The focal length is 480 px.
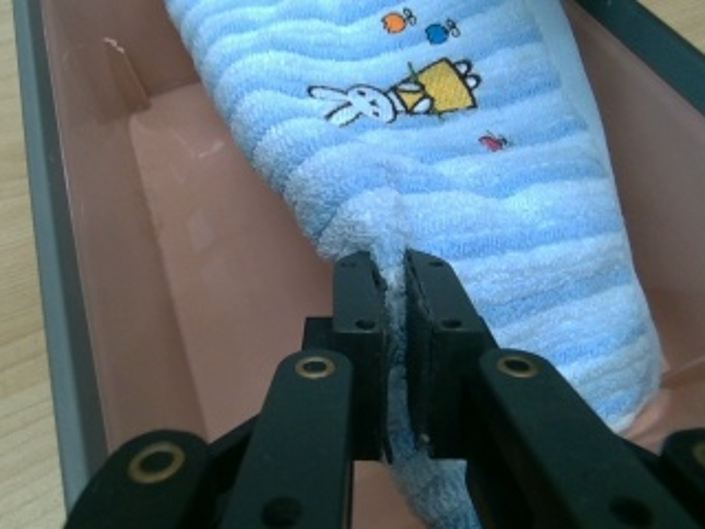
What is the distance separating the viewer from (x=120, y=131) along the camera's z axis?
216 mm

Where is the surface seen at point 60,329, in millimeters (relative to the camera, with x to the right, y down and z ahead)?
(-61, 14, 97)

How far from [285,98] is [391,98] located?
37 millimetres

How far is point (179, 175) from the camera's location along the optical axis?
0.227 metres

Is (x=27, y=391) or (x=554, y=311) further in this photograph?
(x=27, y=391)

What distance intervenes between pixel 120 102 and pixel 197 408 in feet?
0.525

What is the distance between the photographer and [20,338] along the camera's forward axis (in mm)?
189

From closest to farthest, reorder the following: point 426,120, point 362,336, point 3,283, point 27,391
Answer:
point 362,336
point 426,120
point 27,391
point 3,283

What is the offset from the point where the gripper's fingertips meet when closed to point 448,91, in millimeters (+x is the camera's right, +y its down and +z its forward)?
(25, -65, 50)

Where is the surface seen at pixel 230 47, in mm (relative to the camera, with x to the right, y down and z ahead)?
(-39, -69, 151)

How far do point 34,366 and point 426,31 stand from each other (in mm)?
197

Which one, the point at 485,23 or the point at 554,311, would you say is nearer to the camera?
the point at 554,311

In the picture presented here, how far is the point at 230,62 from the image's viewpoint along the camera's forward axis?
0.147 meters

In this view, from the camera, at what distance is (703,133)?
0.150m

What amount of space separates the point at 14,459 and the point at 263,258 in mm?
117

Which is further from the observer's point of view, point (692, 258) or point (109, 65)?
point (109, 65)

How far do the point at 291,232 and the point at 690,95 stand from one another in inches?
5.97

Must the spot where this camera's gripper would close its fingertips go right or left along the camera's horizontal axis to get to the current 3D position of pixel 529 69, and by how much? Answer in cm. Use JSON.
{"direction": "right", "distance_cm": 5.4}

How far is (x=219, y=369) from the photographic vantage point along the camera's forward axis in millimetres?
182

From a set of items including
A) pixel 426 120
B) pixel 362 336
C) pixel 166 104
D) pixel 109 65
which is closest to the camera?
pixel 362 336

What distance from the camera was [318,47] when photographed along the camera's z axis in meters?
0.162

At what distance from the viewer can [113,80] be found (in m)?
0.230

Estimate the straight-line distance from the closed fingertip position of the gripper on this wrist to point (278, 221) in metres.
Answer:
0.114

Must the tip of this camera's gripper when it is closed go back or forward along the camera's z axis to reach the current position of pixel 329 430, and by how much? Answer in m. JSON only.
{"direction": "back", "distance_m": 0.055}

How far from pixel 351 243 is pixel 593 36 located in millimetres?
135

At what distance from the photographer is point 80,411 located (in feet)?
0.293

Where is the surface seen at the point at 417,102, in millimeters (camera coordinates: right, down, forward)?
(21, -53, 158)
